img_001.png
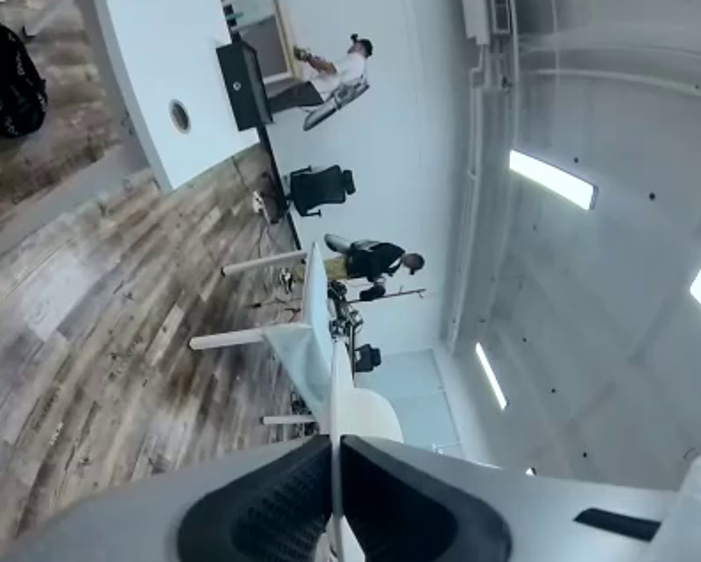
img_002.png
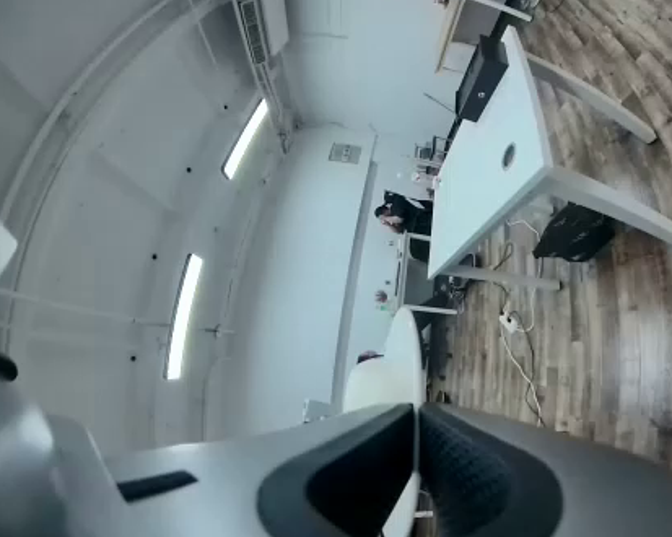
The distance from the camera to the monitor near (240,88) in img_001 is 0.59 m.
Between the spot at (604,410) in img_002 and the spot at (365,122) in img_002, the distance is 4.94 m.
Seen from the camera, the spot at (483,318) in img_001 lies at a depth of 3.99 m.
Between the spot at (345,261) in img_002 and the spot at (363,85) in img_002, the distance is 2.79 m.
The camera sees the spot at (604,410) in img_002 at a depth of 0.50 m.
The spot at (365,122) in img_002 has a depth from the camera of 4.19 m.
